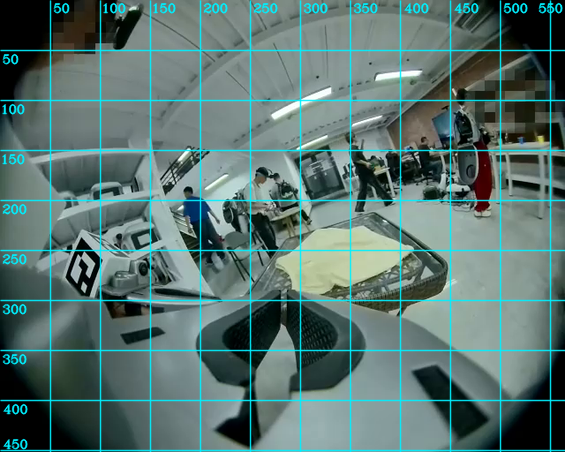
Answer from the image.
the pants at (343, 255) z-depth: 0.44m
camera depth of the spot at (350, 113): 3.51m
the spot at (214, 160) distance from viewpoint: 3.77m
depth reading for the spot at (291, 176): 4.26m
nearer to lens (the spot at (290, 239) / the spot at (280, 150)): the spot at (290, 239)
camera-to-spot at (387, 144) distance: 4.64m
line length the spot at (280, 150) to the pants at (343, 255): 4.63m
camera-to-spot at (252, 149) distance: 4.16m
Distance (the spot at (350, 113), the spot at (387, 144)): 2.74m
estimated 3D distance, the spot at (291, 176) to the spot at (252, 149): 1.64m
